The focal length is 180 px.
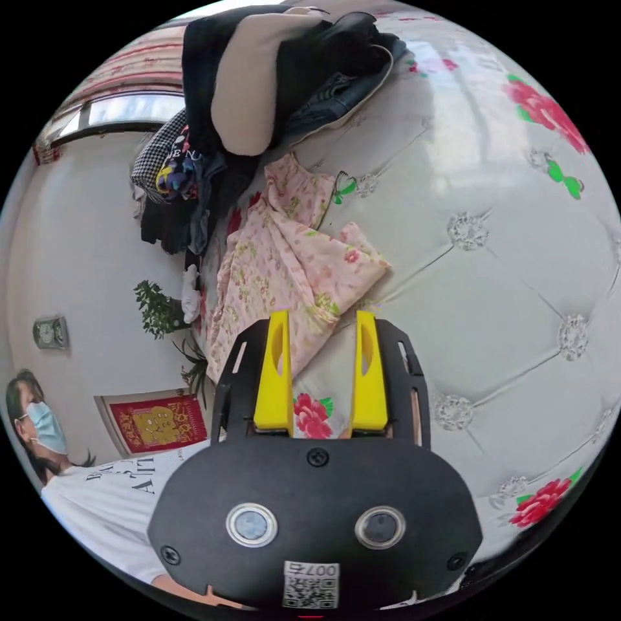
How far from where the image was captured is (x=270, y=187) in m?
0.390

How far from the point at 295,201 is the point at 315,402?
397 millimetres

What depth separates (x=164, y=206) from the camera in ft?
1.976

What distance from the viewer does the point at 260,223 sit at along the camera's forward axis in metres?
0.417

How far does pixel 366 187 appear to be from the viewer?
0.218 meters

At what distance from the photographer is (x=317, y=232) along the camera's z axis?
273 millimetres

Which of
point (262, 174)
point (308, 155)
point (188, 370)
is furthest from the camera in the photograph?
point (188, 370)

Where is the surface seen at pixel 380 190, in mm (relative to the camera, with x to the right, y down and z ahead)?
(94, -171, 203)

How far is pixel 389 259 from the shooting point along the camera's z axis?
0.206 m

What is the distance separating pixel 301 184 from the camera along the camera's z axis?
12.66 inches

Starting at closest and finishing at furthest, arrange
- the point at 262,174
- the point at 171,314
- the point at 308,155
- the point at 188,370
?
the point at 308,155, the point at 262,174, the point at 171,314, the point at 188,370

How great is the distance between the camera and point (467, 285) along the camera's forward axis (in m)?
0.143

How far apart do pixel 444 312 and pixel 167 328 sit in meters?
1.588

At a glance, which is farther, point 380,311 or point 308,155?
point 308,155

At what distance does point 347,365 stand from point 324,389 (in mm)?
70

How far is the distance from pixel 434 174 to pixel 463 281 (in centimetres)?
13.3

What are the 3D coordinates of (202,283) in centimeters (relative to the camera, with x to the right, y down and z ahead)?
(-72.6, -21.3, 106.2)

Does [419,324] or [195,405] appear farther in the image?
[195,405]

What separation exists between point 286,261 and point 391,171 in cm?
22.6

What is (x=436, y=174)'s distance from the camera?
0.145 m

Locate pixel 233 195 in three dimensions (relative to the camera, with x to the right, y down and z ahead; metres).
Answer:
(-0.316, -0.483, 0.593)

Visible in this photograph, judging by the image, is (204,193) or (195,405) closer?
(204,193)

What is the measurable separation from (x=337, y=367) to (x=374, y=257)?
6.60 inches
